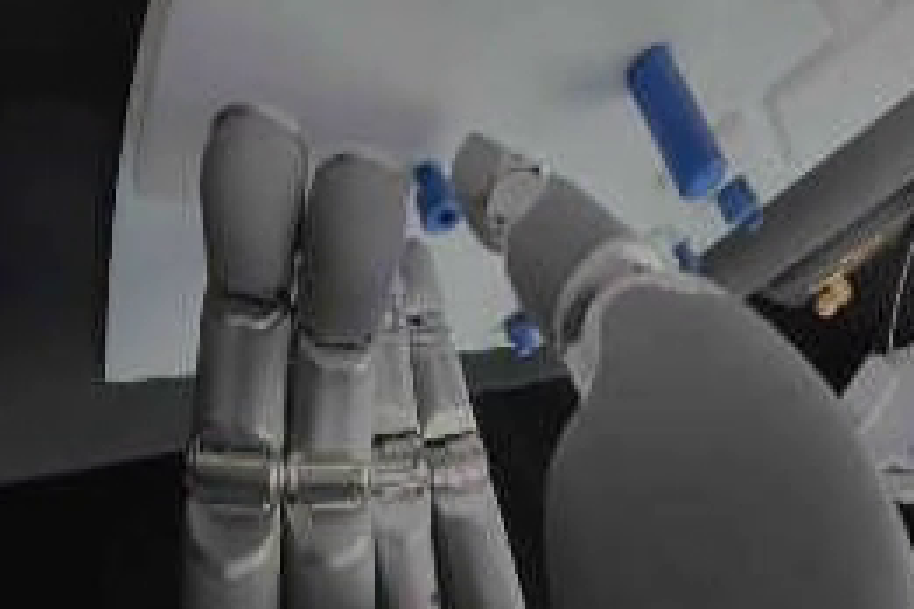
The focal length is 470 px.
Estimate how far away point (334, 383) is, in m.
0.08
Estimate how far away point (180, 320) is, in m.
0.15
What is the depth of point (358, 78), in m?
0.10
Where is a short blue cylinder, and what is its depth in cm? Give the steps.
Location: (660, 85)
Edges: (645, 54), (708, 191)
Span in the image = √((708 − 645)² + (191 − 54)²) = 151 px
Real span ≈ 3.9 cm
Distance = focal length × real span ÷ span in the image = 470 × 3.9 ÷ 151 = 12.1 cm
